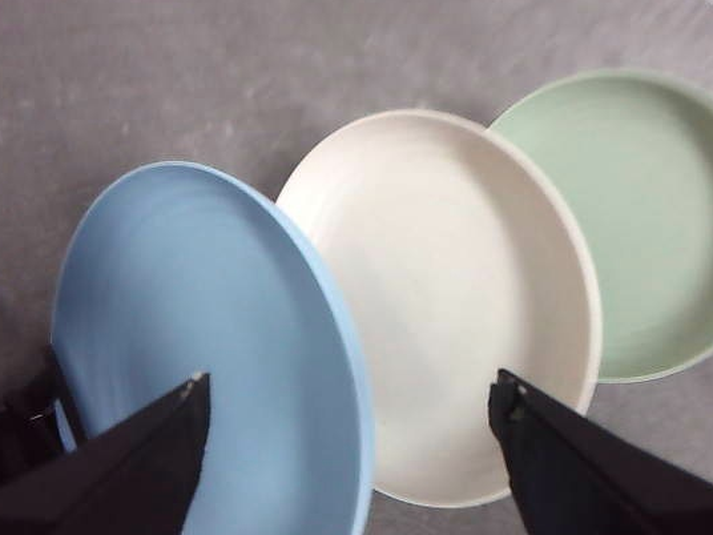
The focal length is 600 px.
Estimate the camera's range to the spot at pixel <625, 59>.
It's about 673 millimeters away.
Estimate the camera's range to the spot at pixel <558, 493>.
It's about 101 millimeters away.
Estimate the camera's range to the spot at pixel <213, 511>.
It's about 279 millimeters away.
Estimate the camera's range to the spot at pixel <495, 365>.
It's about 299 millimeters away.
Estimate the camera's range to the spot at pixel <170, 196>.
It's about 271 millimeters away.
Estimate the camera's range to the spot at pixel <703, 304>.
It's about 369 millimeters away.
